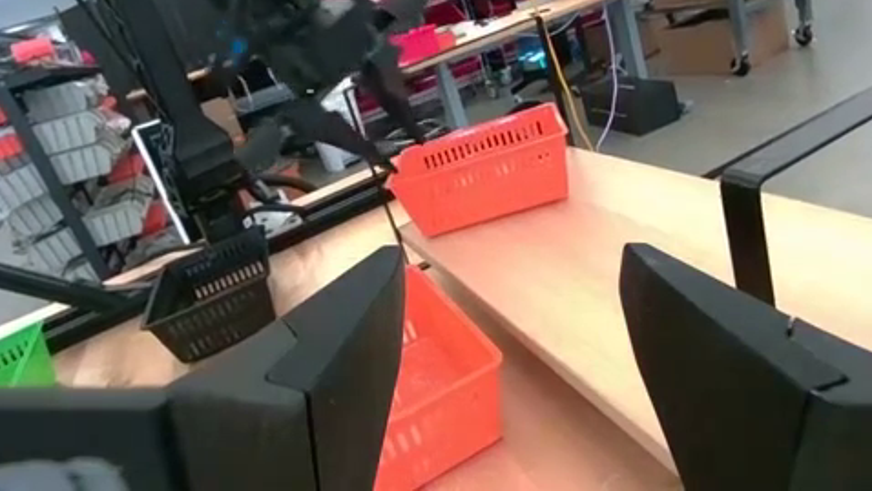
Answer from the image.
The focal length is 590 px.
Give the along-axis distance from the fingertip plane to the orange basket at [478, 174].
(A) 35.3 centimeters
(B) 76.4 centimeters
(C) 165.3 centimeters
A
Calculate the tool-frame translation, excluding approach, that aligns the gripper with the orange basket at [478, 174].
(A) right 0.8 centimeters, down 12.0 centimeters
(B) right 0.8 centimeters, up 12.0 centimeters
A
